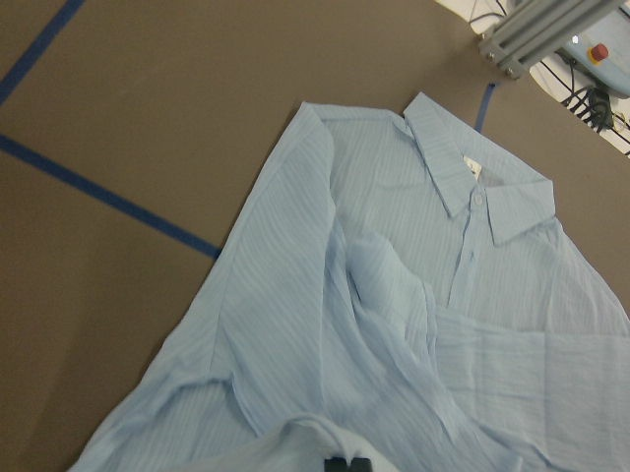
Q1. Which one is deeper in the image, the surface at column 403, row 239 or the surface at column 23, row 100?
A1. The surface at column 403, row 239.

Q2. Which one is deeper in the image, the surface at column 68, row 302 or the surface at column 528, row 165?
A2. The surface at column 528, row 165.

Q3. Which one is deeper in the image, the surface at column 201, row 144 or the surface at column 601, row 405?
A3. The surface at column 601, row 405.

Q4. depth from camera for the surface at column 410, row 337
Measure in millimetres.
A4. 411 millimetres.

